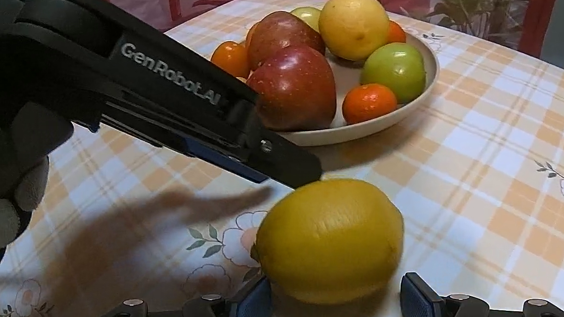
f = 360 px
> Point to a loose lemon.
[329, 241]
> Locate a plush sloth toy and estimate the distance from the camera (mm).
not in this picture
